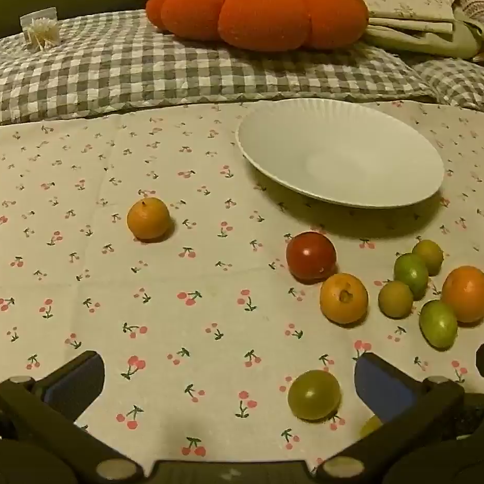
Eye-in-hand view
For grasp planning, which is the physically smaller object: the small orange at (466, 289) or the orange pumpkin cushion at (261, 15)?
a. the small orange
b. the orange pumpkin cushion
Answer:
a
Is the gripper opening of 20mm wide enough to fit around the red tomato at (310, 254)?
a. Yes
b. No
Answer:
b
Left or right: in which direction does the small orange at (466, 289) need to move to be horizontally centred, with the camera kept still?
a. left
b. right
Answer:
a
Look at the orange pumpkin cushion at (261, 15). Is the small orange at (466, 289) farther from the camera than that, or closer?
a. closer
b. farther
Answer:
a
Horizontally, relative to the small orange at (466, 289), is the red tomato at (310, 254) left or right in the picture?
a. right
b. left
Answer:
b
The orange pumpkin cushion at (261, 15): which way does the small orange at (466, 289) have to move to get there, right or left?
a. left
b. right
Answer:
a
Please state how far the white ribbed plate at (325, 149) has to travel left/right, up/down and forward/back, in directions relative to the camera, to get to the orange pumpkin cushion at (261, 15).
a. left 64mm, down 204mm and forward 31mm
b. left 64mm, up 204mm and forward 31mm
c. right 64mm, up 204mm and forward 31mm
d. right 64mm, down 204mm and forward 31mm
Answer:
b
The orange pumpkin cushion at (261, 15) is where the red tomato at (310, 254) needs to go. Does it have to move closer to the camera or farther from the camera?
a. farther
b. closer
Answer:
a
